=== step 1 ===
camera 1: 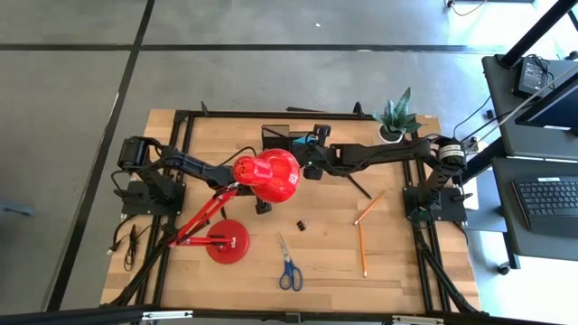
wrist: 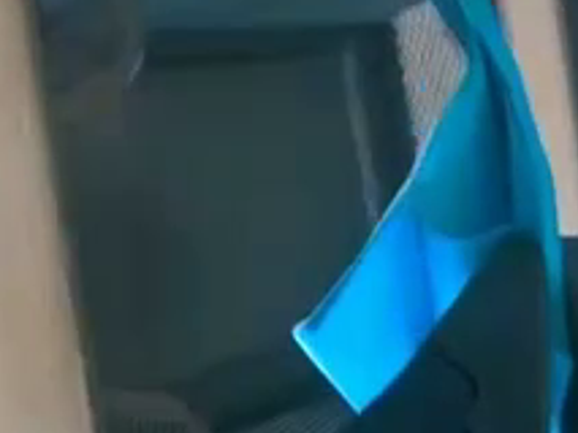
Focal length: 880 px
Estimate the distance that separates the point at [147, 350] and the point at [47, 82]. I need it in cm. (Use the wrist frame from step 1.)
around 6.6cm
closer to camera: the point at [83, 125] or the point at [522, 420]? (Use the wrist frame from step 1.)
the point at [522, 420]
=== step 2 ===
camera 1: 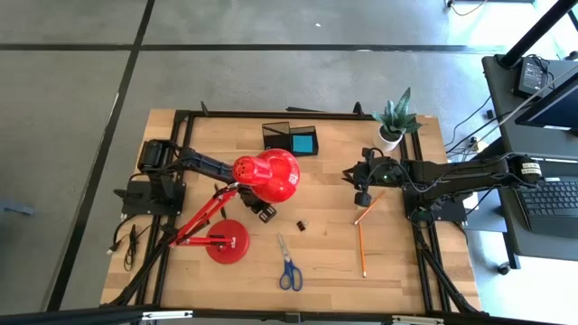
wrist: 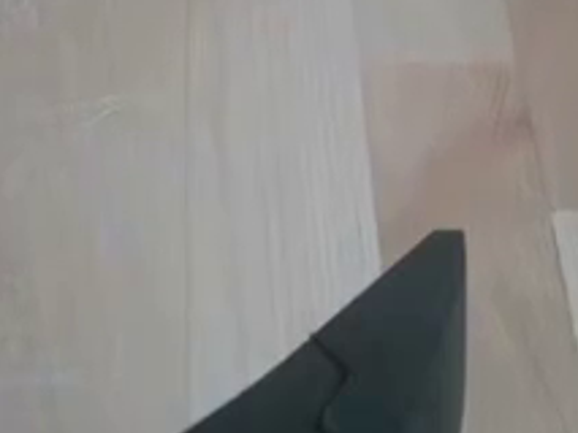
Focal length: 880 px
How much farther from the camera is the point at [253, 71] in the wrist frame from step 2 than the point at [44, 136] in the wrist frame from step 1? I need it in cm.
3.2cm
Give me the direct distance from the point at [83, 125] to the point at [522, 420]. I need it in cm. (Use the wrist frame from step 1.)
around 17.0cm
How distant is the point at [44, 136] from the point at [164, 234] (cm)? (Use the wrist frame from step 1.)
around 3.5cm
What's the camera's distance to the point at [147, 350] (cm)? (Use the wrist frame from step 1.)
around 22.0cm
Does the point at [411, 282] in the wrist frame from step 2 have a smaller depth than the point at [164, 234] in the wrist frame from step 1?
yes
